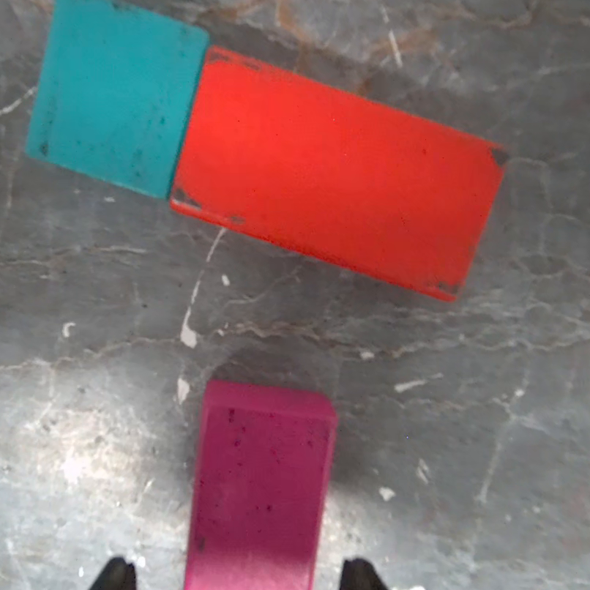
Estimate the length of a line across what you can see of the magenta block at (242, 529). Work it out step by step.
Actual size ≈ 2.7 cm
Edge pixels: (190, 523), (319, 539)
Size in pixels = √((319 - 190)² + (539 - 523)²) = 130 px
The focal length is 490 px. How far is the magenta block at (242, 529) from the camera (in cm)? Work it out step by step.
Depth = focal length · actual size / size in pixels = 490 · 2.7 / 130 = 10.2 cm
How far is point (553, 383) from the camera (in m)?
0.11
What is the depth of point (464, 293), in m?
0.11
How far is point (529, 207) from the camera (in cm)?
10.7
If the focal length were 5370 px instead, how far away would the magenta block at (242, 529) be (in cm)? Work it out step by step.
Depth = focal length · actual size / size in pixels = 5370 · 2.7 / 130 = 111.5 cm
